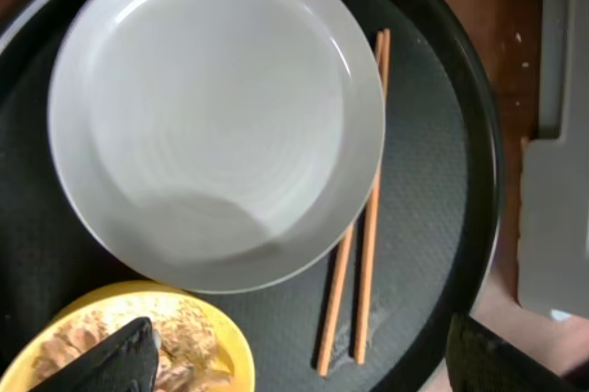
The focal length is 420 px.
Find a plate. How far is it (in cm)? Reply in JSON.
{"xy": [217, 105], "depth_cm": 23.9}
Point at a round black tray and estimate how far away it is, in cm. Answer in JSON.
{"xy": [16, 259], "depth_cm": 20.9}
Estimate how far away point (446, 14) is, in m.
0.281
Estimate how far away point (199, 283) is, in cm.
24.0
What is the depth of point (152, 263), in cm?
23.1
